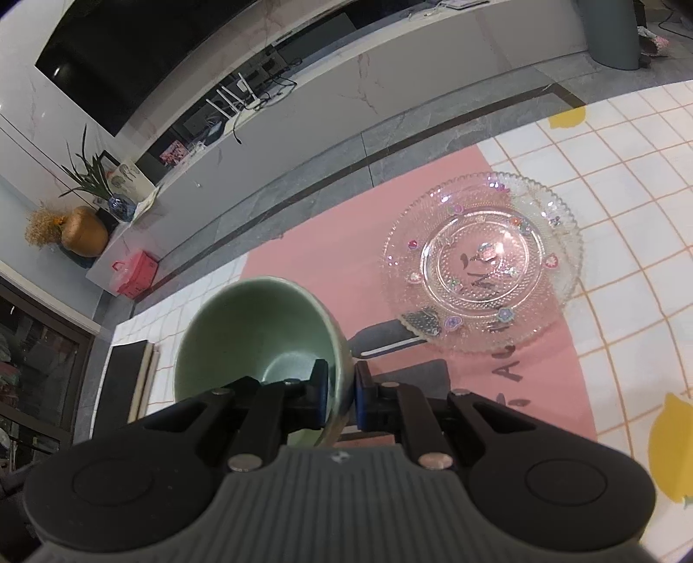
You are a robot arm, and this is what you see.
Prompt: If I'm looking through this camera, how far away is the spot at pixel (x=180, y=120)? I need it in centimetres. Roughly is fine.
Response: 133

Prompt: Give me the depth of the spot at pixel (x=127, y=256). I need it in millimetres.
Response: 1691

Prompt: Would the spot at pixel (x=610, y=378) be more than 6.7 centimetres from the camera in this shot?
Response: Yes.

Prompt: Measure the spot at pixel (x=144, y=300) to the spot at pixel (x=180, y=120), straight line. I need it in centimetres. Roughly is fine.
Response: 103

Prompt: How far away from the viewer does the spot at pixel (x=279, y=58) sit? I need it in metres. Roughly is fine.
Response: 1.12

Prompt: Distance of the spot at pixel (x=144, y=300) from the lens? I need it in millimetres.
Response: 1653

